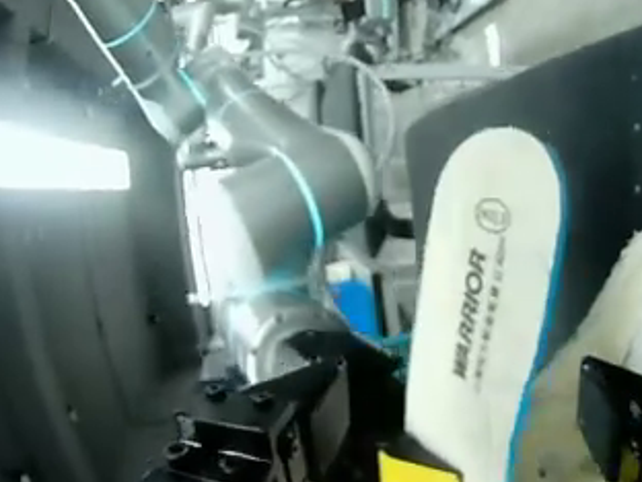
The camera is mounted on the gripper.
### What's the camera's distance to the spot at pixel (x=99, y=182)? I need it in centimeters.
roughly 284.8 centimeters

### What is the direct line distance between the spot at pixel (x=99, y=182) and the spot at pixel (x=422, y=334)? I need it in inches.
roughly 125.3 inches

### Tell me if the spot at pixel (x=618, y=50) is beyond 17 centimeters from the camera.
yes

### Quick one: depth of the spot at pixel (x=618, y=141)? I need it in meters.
roughly 0.243 meters

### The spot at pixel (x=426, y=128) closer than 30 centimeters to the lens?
no

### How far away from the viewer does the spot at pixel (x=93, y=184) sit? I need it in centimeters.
roughly 274.8 centimeters

